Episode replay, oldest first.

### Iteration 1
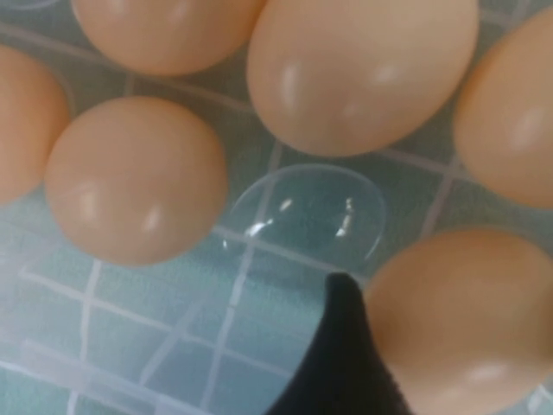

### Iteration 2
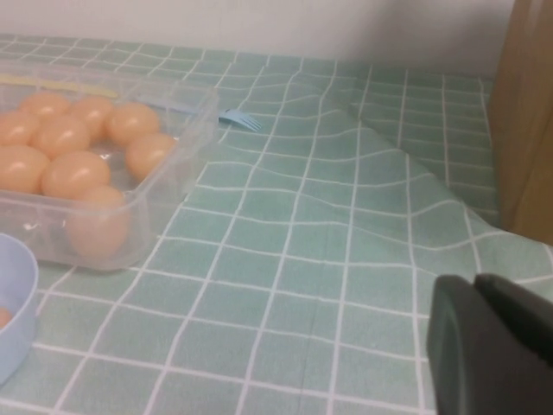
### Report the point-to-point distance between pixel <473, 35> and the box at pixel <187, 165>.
about 44.6 centimeters

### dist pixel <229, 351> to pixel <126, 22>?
about 57.1 centimeters

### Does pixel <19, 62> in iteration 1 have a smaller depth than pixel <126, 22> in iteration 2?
yes

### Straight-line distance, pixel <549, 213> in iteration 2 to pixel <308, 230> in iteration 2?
about 16.8 centimeters

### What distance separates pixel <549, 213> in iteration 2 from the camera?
about 36.3 centimeters

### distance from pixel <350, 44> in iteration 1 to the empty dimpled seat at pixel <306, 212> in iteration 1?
about 6.4 centimeters

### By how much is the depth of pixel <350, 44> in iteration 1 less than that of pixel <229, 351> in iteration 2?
20.8 centimeters

